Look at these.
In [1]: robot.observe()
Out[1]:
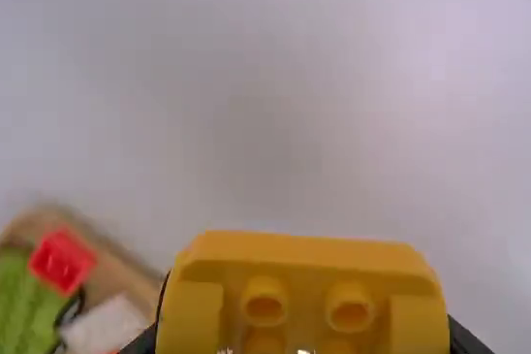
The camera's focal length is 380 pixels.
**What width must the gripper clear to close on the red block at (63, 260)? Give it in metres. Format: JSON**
{"result_m": 0.036}

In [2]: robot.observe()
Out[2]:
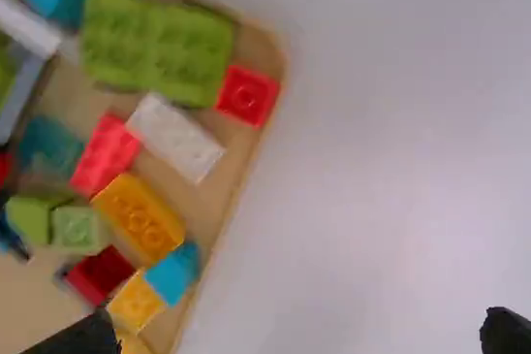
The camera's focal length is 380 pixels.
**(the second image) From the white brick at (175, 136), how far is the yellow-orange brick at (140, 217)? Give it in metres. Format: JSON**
{"result_m": 0.063}

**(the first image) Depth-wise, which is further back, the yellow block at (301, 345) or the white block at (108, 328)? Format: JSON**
{"result": "white block"}

